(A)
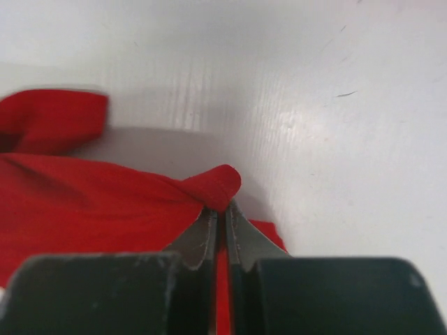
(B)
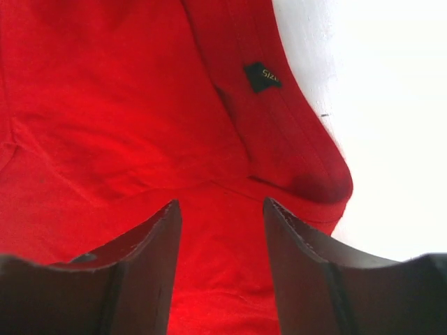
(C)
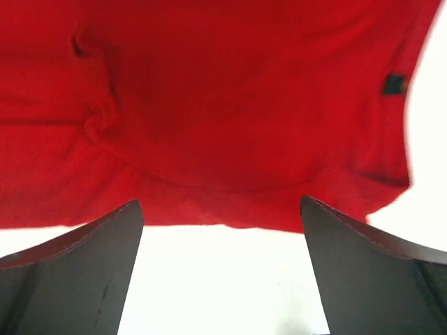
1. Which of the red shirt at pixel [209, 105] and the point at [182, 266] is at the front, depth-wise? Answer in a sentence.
Looking at the red shirt at pixel [209, 105] and the point at [182, 266], what sits nearer the lens is the red shirt at pixel [209, 105].
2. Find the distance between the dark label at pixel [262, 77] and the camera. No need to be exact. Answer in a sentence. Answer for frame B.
The camera sees the dark label at pixel [262, 77] at a depth of 14 cm.
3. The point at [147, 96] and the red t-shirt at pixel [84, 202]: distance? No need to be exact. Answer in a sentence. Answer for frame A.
Taking depth into account, the point at [147, 96] and the red t-shirt at pixel [84, 202] are 9 cm apart.
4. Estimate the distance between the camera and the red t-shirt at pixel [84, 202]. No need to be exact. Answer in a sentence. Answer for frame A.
The z-distance from the camera to the red t-shirt at pixel [84, 202] is 20 cm.
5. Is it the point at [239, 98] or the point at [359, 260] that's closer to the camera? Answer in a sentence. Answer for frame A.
Depth-wise, of the point at [239, 98] and the point at [359, 260], the nearer is the point at [359, 260].
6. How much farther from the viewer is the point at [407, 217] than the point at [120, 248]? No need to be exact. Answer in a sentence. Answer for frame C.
Relative to the point at [120, 248], the point at [407, 217] is further back by 15 cm.
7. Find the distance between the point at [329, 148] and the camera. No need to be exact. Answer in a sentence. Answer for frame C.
Relative to the camera, the point at [329, 148] sits at a depth of 22 cm.
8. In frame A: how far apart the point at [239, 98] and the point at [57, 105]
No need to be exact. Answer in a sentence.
Taking depth into account, the point at [239, 98] and the point at [57, 105] are 14 cm apart.
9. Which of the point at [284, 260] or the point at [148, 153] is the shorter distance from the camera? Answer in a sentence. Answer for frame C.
Looking at the point at [284, 260] and the point at [148, 153], the camera sits closer to the point at [148, 153].
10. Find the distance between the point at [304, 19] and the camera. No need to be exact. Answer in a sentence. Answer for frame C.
Relative to the camera, the point at [304, 19] sits at a depth of 18 cm.
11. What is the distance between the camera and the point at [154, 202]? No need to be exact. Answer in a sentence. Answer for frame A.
The depth of the point at [154, 202] is 20 cm.
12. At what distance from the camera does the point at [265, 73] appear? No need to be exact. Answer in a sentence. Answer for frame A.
The camera depth at the point at [265, 73] is 20 cm.
